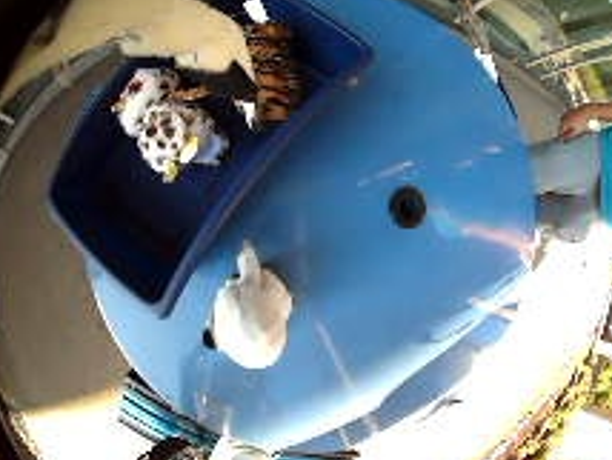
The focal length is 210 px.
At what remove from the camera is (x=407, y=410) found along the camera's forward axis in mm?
350

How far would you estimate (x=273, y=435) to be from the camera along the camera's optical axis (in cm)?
30.1

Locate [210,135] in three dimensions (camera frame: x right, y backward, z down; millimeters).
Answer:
(-111, -230, -105)

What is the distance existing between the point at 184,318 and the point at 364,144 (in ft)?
1.224

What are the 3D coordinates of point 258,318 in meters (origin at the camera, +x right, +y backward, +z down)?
(-0.045, -0.188, 0.079)

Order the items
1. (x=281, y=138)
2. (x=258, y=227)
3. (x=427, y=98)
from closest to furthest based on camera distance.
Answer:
(x=281, y=138), (x=258, y=227), (x=427, y=98)

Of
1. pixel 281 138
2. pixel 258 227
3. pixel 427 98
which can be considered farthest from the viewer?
pixel 427 98

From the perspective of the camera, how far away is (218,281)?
0.290 meters

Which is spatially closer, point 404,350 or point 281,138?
point 281,138

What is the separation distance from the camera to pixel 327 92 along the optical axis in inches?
8.23

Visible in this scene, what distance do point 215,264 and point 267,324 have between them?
0.138 m

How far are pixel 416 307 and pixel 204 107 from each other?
471 millimetres

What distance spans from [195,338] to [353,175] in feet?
1.102

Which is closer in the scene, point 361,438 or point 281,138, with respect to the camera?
point 281,138

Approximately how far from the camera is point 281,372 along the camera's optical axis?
1.001 feet

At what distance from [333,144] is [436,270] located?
0.941ft

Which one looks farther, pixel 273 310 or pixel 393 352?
pixel 393 352

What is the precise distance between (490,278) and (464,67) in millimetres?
531

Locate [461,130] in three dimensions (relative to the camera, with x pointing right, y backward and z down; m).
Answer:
(0.314, -0.355, -0.221)

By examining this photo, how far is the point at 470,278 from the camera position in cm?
36.5

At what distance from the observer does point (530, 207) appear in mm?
408

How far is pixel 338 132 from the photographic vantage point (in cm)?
31.3

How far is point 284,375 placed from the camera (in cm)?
30.6
